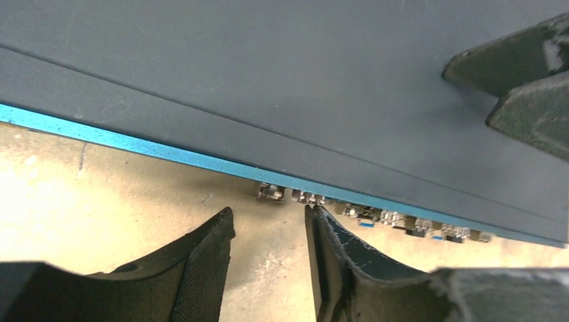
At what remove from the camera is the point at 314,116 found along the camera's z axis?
13.4 cm

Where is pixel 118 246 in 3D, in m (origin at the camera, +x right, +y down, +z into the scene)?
(-0.077, 0.037, 0.128)

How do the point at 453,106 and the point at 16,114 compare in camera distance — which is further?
the point at 453,106

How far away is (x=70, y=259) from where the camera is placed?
0.394ft

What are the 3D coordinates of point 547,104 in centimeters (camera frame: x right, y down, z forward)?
(7.6, -1.7, 8.4)

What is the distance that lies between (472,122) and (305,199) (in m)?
0.133

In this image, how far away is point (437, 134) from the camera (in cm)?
17.5

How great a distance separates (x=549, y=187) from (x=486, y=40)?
0.133 metres

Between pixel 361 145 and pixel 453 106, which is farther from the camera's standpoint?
pixel 453 106

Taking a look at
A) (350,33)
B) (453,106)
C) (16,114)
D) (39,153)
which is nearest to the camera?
(16,114)

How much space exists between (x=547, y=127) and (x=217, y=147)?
0.358 feet

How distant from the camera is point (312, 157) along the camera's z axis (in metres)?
0.132

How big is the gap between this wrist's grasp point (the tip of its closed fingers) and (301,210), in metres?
0.030

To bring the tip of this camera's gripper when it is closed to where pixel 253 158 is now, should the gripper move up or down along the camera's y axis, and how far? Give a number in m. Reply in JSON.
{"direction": "up", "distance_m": 0.026}

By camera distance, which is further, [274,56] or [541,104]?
[274,56]

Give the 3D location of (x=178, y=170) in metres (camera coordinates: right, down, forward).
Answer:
(-0.055, 0.004, 0.142)

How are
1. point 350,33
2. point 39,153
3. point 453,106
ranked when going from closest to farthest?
point 39,153 < point 350,33 < point 453,106

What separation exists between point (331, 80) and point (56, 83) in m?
0.107

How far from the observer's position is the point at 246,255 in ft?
0.513

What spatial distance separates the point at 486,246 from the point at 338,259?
0.251m

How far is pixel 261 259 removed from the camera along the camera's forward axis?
0.160m

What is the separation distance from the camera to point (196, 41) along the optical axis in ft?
0.361

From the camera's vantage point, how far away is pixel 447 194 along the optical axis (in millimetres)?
175

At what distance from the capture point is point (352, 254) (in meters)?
0.089

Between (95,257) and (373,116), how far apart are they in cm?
14.7

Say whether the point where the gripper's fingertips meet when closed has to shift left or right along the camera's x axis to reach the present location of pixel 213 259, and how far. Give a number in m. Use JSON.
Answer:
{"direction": "left", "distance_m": 0.018}

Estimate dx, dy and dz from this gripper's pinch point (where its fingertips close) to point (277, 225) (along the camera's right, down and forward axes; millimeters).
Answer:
(1, 11, 17)
